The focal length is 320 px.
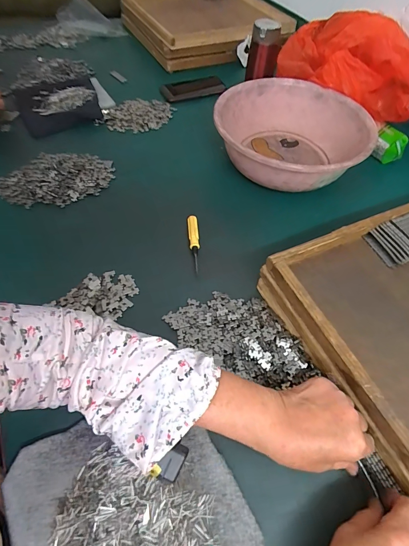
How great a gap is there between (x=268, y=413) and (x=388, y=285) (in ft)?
0.819

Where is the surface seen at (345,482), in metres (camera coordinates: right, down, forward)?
(0.148, 0.219, 0.336)

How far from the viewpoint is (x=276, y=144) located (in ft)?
2.379

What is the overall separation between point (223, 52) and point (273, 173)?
0.593 meters

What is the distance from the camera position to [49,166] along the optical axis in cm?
61.3

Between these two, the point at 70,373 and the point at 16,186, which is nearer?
the point at 70,373

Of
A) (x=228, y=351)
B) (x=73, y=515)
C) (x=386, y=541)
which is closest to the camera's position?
(x=386, y=541)

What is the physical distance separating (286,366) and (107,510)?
0.245 metres

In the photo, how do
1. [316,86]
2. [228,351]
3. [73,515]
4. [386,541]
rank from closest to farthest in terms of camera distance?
1. [386,541]
2. [73,515]
3. [228,351]
4. [316,86]

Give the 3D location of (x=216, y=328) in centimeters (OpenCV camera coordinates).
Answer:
(1.6, 7.5, 43.6)

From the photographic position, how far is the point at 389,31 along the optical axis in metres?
0.652

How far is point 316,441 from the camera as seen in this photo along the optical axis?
0.961 feet

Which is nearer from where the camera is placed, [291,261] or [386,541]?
[386,541]

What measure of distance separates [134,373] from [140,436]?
0.052 m

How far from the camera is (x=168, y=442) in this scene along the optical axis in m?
0.284

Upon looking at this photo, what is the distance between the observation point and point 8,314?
0.879ft

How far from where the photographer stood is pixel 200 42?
2.911 ft

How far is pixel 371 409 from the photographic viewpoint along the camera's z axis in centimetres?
32.7

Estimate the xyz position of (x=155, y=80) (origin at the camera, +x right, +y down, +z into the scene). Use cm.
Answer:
(-13.6, -53.1, 88.4)

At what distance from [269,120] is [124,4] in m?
0.868

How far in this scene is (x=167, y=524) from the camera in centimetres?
31.1

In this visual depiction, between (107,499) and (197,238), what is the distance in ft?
1.186

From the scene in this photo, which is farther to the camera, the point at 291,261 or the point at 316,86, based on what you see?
the point at 316,86
